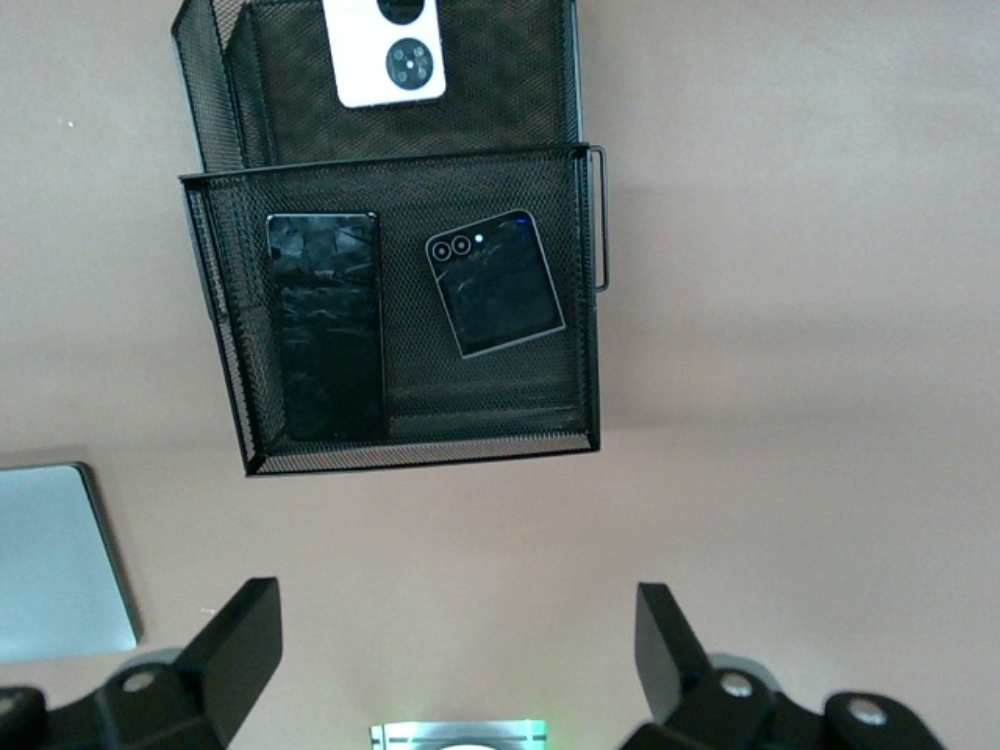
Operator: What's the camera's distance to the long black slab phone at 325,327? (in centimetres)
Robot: 40.5 cm.
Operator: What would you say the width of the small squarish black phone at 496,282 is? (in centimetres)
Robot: 7.6 cm.
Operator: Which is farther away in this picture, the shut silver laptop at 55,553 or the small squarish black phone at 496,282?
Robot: The shut silver laptop.
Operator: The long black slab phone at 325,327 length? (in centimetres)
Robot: 15.4 cm.
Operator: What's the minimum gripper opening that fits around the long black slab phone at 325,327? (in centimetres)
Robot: 7.2 cm.
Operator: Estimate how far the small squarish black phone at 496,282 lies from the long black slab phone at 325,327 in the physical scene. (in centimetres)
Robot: 11.9 cm.
